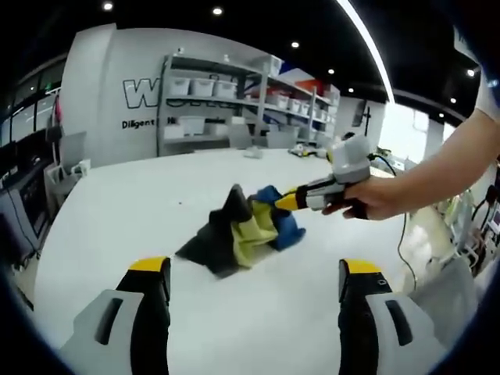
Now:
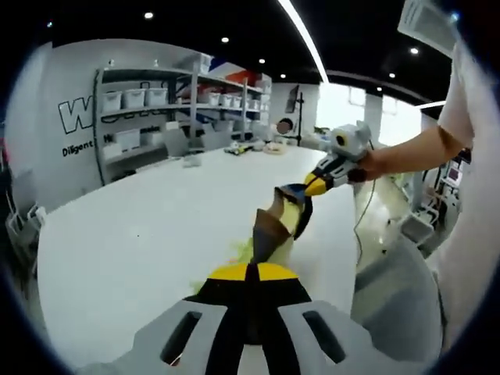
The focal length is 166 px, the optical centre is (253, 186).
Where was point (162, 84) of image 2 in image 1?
[232, 79]
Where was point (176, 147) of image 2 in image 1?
[239, 141]
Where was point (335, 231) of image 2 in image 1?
[388, 247]
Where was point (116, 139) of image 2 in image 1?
[179, 122]
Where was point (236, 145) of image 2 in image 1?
[300, 148]
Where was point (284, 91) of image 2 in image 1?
[352, 106]
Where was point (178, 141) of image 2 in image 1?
[242, 136]
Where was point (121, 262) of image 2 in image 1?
[152, 222]
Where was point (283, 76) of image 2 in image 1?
[351, 90]
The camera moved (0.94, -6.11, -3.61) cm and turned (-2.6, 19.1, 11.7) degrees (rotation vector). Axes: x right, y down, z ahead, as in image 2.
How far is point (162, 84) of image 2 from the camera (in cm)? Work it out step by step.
Match in image 1: (232, 79)
Lens distortion: too large to triangulate
Depth by eye ≈ 218.6 cm
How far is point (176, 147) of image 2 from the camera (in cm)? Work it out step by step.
Match in image 1: (239, 141)
Lens distortion: too large to triangulate
Depth by eye ≈ 206.9 cm
